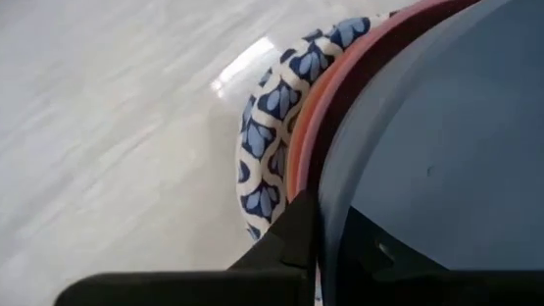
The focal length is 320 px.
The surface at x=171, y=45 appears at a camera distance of 22.3 cm.
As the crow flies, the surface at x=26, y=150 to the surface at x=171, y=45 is 12.7 cm.
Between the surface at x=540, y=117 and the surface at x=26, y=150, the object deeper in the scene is the surface at x=26, y=150.
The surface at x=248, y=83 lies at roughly 22.8 cm from the camera.
